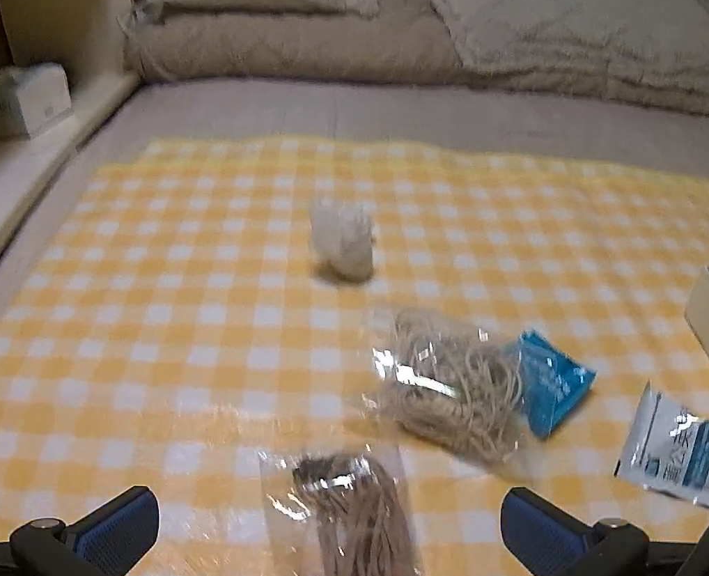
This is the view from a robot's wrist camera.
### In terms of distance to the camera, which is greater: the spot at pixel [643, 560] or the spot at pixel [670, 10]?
The spot at pixel [670, 10] is more distant.

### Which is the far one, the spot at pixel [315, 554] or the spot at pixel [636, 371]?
That's the spot at pixel [636, 371].

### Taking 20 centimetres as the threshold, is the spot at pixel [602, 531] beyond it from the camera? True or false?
False

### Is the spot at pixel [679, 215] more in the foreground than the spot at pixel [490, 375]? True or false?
False

